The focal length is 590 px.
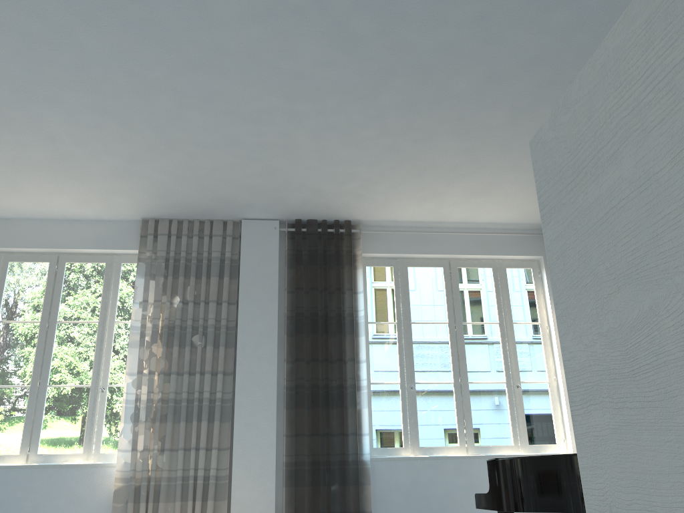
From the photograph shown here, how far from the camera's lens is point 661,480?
0.38 metres

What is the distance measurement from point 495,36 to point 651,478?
11.9 ft

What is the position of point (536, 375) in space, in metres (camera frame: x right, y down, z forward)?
(1.94, 1.12, 5.93)

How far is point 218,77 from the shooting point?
3.91m

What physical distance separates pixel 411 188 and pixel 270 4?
8.15 feet

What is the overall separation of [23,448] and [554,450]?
487 centimetres

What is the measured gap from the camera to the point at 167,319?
18.2 feet

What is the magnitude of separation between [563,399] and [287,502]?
282cm

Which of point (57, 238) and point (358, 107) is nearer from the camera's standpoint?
point (358, 107)

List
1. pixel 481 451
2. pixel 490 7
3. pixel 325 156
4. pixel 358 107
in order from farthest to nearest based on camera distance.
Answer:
1. pixel 481 451
2. pixel 325 156
3. pixel 358 107
4. pixel 490 7

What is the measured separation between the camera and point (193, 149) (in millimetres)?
4738

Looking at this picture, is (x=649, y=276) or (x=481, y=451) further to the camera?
(x=481, y=451)

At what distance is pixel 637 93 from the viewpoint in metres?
0.41

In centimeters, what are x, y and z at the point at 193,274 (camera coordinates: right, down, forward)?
(-144, 10, 574)

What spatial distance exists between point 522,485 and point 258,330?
2.93 metres

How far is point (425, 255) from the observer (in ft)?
20.3

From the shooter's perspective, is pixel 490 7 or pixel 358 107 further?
pixel 358 107

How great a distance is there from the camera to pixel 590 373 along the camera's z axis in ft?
1.54

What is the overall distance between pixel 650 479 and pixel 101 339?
581 centimetres

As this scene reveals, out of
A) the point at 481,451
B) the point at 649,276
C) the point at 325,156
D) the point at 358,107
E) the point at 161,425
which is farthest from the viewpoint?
the point at 481,451

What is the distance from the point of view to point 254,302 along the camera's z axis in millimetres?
5669

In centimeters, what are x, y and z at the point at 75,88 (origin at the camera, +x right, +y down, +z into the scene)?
(-179, -118, 398)

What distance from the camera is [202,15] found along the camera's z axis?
134 inches
